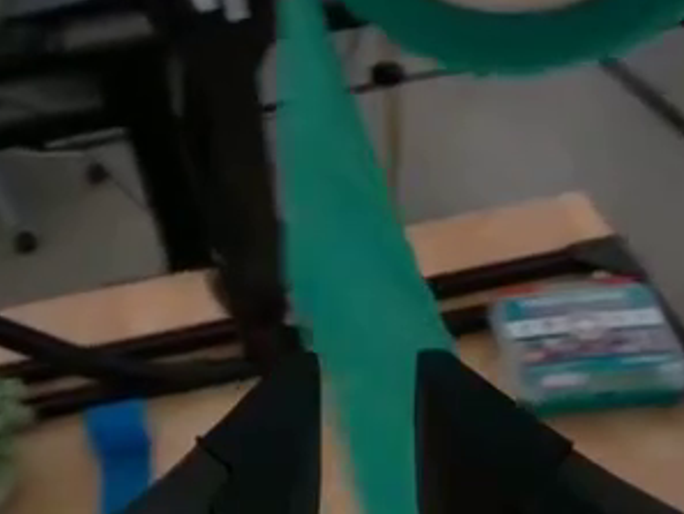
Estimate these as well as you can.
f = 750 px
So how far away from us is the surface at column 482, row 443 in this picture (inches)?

3.0

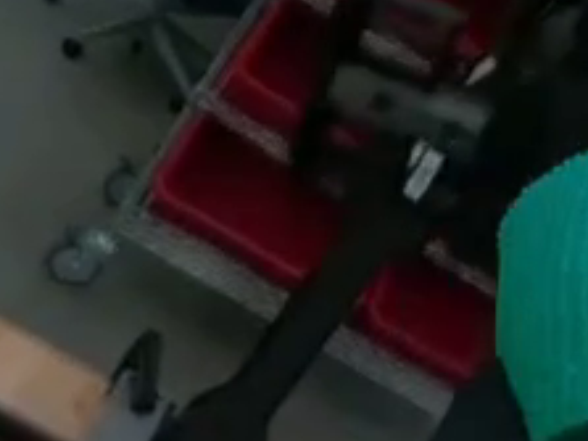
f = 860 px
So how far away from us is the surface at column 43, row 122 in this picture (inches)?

104.9

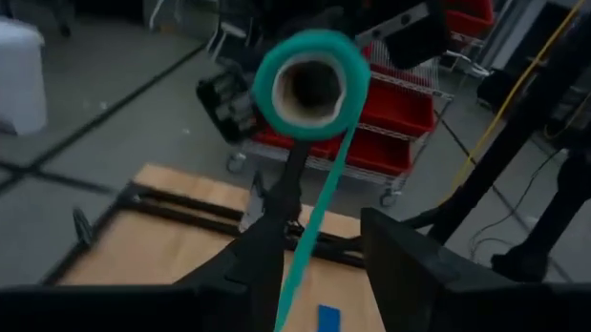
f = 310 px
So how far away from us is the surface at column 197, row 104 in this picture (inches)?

111.9

